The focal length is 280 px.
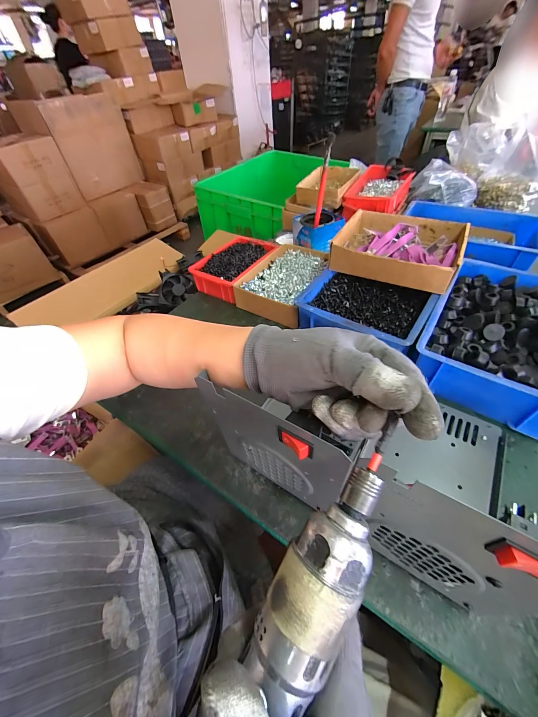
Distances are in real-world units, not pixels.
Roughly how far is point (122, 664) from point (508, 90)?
1.942m

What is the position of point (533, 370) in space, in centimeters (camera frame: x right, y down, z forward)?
(37.0, 1.7, 39.4)

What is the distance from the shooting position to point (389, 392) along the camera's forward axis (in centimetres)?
15.0

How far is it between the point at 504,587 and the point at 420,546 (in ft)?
0.178

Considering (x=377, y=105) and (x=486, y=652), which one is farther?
(x=377, y=105)

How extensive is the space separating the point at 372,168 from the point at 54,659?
1.087m

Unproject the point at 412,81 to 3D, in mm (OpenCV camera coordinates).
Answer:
(801, -1543, 1569)

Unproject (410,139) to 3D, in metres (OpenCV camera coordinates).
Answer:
(1.053, -1.623, 2.091)

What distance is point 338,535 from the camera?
5.72 inches

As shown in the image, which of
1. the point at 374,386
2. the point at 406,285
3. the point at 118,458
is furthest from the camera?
the point at 118,458

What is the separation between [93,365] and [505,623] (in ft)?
1.560

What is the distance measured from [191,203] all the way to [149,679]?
2.870 meters

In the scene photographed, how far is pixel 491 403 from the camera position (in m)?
0.406

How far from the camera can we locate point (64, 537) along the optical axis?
200 mm

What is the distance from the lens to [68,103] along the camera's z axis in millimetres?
1905

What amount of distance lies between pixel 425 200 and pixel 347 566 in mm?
927

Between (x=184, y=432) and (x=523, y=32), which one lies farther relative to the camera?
(x=523, y=32)

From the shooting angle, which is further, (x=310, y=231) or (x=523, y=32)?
(x=523, y=32)

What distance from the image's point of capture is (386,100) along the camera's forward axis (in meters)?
1.680

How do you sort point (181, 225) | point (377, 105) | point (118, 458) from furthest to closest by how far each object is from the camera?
1. point (181, 225)
2. point (377, 105)
3. point (118, 458)

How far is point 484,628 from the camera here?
270mm

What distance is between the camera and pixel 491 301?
1.543ft

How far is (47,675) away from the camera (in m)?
0.174
